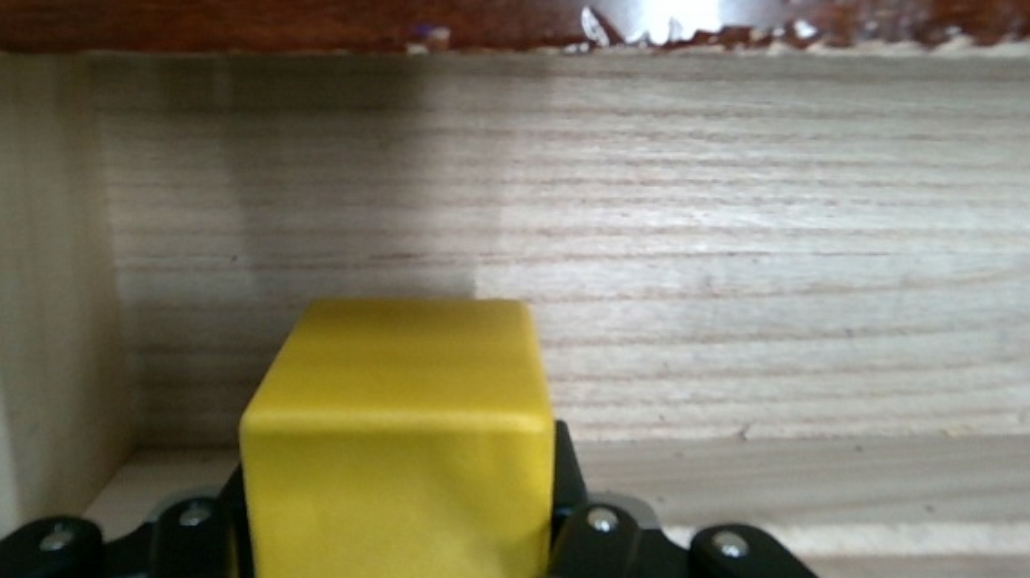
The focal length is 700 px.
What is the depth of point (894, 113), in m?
0.183
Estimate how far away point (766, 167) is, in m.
0.185
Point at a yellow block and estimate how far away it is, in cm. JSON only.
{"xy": [398, 426], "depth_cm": 11.0}
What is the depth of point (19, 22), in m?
0.094
